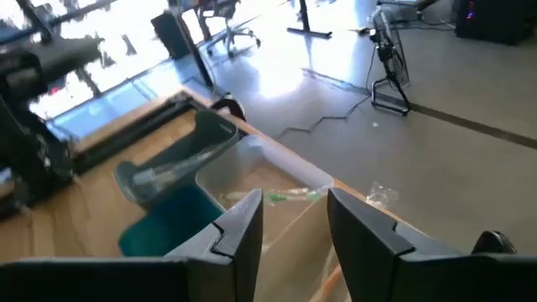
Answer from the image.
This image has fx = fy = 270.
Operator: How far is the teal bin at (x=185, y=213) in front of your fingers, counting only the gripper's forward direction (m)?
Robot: 0.270
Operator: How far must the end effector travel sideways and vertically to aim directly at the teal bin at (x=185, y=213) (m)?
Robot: 0.151 left; 0.189 down
